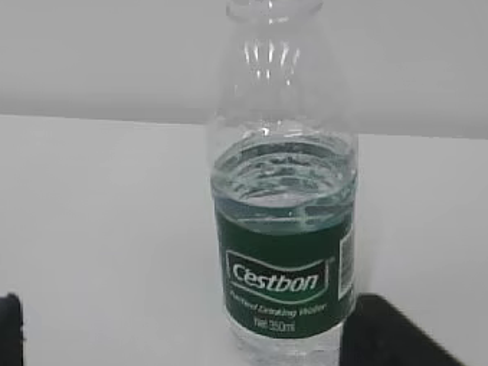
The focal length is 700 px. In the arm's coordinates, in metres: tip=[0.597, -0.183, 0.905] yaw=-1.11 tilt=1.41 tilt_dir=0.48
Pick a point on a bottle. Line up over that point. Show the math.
Bottle: at (281, 131)
Going straight down, the gripper lands: below the image
Offset right in the image ≈ 0.036 m
Offset up in the image ≈ 0.140 m
Image right, in the arm's axes = (cos(yaw), sin(yaw)) = (cos(-1.11), sin(-1.11)) = (0.445, -0.896)
Image up, in the arm's axes = (-sin(yaw), cos(yaw)) = (0.896, 0.445)
Move = offset right × image right + offset up × image up = 0.036 × (0.445, -0.896) + 0.140 × (0.896, 0.445) = (0.141, 0.030) m
Target = tip + move = (0.597, -0.183) + (0.141, 0.030) = (0.738, -0.153) m
Distance to move = √(0.141² + 0.030²) = 0.144 m
Lined up before moving (within 0.02 m)? 0.144 ≥ 0.02, so no
